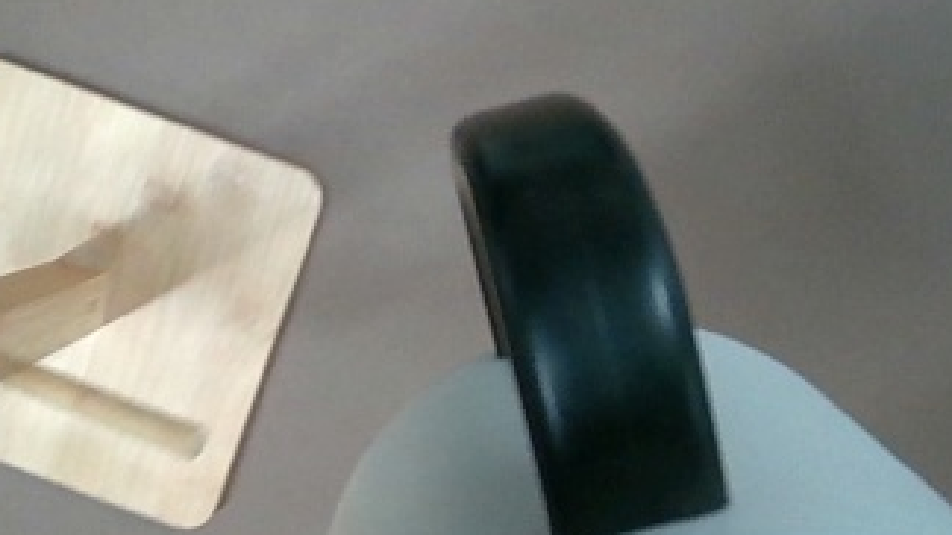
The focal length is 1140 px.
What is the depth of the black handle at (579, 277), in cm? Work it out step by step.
True size ≈ 4.2 cm
Edges: (536, 97), (641, 531)
Size in pixels = sqrt((641 - 536)^2 + (531 - 97)^2) = 447 px
Depth = focal length * true size / size in pixels = 1140 * 4.2 / 447 = 10.7 cm
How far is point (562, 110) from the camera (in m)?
0.108
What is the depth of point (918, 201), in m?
0.456
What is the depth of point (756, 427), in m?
0.131
